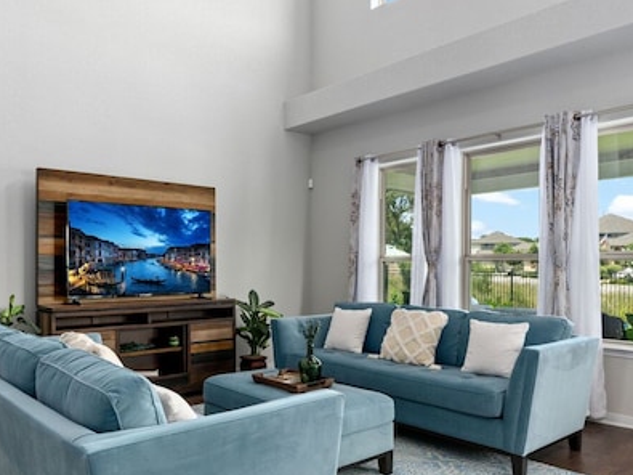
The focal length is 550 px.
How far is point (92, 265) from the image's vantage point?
467cm

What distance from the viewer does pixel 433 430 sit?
142 inches

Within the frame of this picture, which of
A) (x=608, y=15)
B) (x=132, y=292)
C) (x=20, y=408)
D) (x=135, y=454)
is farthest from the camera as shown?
(x=132, y=292)

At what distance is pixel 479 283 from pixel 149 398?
4.30 m

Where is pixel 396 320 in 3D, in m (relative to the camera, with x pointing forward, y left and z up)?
(4.47, -0.63, -0.67)

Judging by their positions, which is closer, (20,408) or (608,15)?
(20,408)

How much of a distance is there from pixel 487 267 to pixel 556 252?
2.66 feet

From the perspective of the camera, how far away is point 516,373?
3.26 m

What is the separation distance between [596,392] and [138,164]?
4394 millimetres

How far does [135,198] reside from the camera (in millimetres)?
5056

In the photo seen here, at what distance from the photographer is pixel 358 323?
475cm

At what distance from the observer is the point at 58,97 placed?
476 cm

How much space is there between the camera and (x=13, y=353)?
2166mm

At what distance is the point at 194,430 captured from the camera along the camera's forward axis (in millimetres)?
1557

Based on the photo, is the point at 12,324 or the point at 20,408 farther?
the point at 12,324

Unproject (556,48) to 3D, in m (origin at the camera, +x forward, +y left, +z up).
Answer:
(4.48, -1.79, 1.40)

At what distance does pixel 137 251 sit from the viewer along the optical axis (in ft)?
16.4

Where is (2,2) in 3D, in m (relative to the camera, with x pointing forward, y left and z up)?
(4.50, 2.60, 1.94)

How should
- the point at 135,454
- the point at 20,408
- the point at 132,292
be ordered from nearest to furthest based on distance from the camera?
1. the point at 135,454
2. the point at 20,408
3. the point at 132,292

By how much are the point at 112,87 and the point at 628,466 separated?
16.4 ft

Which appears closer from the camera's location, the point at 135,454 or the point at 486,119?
the point at 135,454

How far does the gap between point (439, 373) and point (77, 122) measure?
3.72m

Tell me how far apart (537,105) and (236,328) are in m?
3.43
